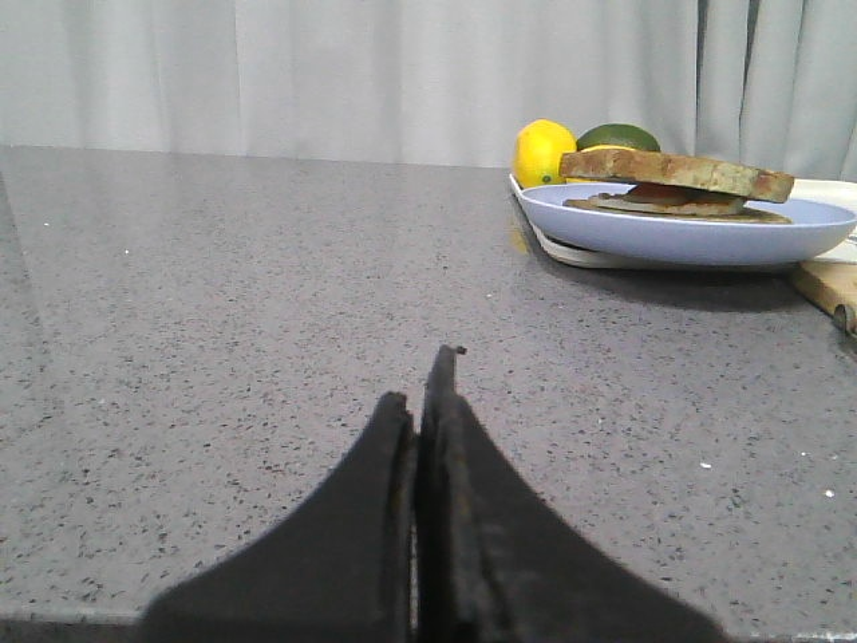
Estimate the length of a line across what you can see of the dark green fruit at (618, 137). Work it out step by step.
Physical size ≈ 7.0 cm
Edges: (580, 137), (654, 137)
Size in the image = 654 - 580 = 74 px
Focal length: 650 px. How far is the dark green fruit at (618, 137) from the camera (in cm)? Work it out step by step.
Distance from the camera = focal length * physical size / size in the image = 650 * 7.0 / 74 = 61.5 cm
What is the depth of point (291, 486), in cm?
23.9
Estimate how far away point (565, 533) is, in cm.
7.5
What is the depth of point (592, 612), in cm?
5.8
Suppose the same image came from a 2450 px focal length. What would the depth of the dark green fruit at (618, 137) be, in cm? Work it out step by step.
Distance from the camera = focal length * physical size / size in the image = 2450 * 7.0 / 74 = 231.8 cm
